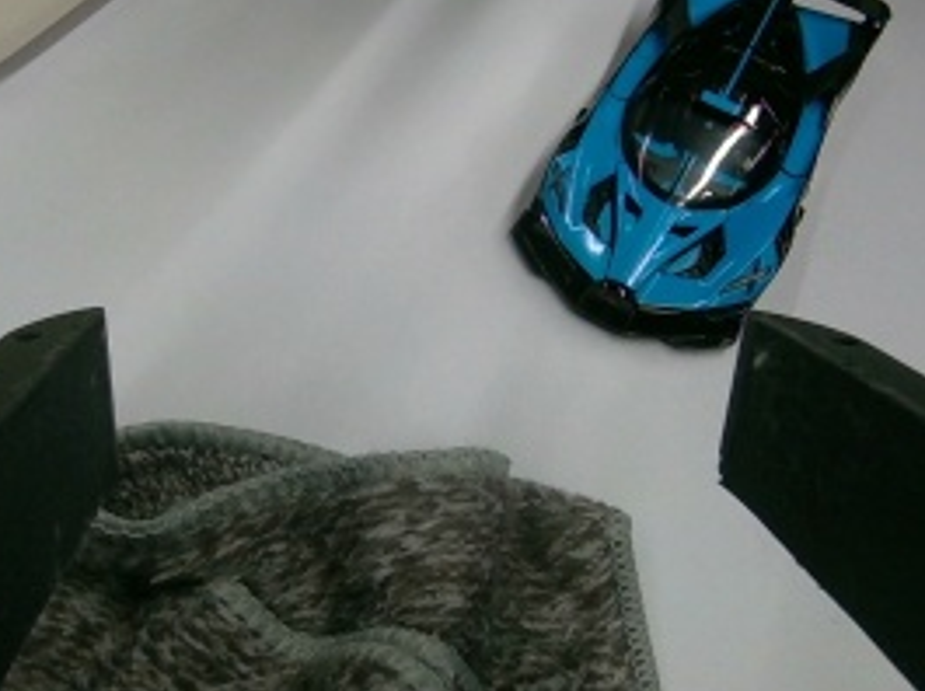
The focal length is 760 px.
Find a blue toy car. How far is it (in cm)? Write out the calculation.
Position in the image: (654, 232)
Opposite edges: (602, 87), (802, 195)
Apparent size = √((802 - 602)² + (195 - 87)²) = 227 px
Physical size ≈ 6.4 cm
Depth = focal length × physical size / apparent size = 760 × 6.4 / 227 = 21.4 cm
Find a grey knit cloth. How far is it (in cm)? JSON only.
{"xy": [298, 581], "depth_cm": 15.2}
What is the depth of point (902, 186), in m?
0.248
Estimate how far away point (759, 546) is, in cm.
18.0
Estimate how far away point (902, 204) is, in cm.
24.3
